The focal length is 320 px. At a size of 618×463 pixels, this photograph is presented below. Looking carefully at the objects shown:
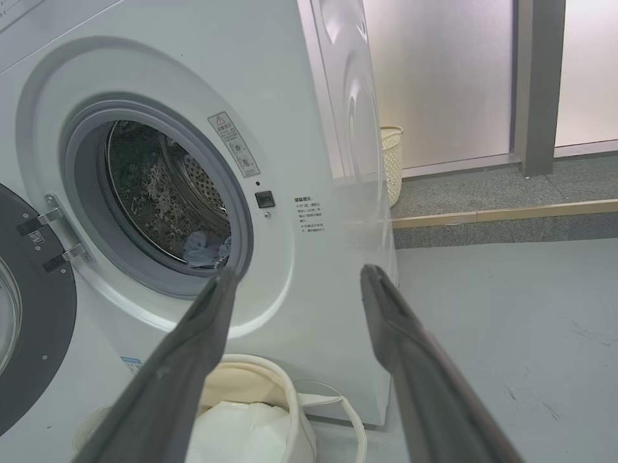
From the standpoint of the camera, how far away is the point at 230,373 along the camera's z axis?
56.0 centimetres

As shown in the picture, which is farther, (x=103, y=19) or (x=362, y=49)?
(x=362, y=49)

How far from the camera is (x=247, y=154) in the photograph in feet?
1.285

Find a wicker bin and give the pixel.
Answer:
[393, 161]

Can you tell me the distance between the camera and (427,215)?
105.2 centimetres

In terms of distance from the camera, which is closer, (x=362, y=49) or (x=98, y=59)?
(x=98, y=59)

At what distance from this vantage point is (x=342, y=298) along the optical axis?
440 mm

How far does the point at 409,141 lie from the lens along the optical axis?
129.0 cm

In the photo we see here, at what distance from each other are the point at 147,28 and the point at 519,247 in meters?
1.089

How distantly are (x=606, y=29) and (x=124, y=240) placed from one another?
146.1 cm

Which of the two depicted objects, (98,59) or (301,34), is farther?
(98,59)

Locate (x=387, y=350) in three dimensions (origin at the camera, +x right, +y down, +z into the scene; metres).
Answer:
(0.020, 0.031, 0.082)

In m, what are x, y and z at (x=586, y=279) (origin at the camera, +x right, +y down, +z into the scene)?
(0.714, 0.124, 0.820)

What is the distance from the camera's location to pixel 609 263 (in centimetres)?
84.7

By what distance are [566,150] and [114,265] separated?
4.694 ft

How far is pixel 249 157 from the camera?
393 millimetres

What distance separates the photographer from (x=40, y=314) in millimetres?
521

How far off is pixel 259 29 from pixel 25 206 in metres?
0.488
